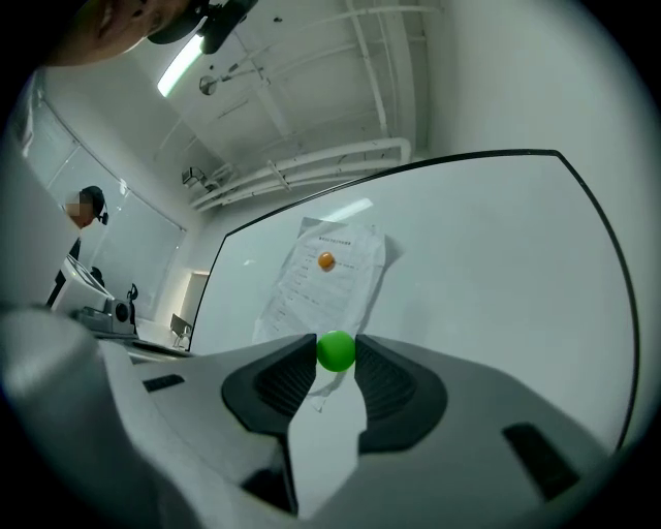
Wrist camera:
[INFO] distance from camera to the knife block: Can't see any knife block
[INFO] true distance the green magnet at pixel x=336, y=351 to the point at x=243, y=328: 32.7 cm
